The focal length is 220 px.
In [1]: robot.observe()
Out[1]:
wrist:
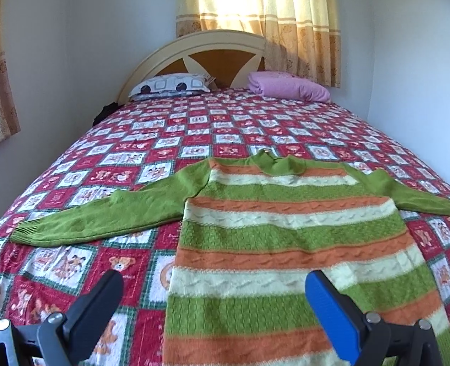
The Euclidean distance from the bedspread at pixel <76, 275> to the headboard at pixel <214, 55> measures 73.1 inches.
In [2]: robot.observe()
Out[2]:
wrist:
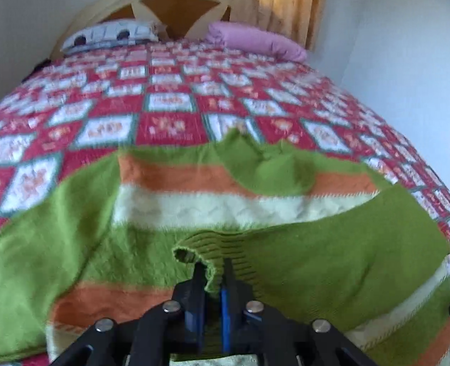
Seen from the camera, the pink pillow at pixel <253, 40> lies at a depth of 40.2 inches.
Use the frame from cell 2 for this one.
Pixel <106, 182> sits 7.7 inches from the camera.
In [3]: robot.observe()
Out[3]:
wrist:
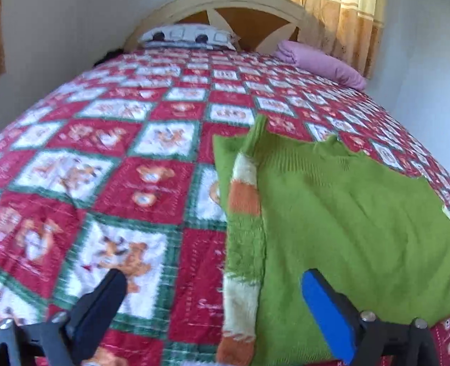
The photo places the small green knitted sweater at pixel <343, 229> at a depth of 7.7 inches.
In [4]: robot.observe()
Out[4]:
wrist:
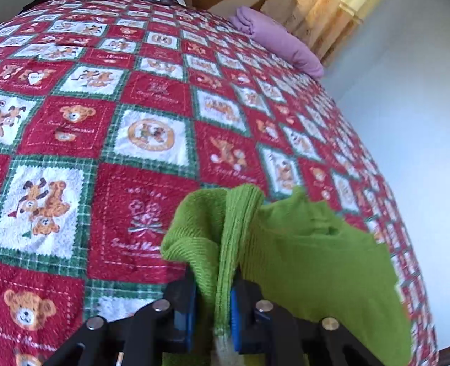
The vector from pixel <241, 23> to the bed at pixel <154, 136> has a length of 46.7 inches.
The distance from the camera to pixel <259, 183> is 10.7 inches.
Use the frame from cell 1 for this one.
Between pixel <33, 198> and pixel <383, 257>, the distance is 31.0 inches.
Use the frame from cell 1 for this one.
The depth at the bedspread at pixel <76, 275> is 9.6 inches.
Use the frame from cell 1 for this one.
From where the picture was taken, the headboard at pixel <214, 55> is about 64.3 inches away.
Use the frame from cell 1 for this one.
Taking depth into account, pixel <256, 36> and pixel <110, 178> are 68.1 inches apart.
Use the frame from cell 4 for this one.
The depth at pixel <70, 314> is 3.9 inches.
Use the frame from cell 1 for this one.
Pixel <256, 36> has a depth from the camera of 61.1 inches.
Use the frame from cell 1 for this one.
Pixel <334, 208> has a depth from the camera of 14.5 inches.
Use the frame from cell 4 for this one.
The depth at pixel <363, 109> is 57.0 inches.
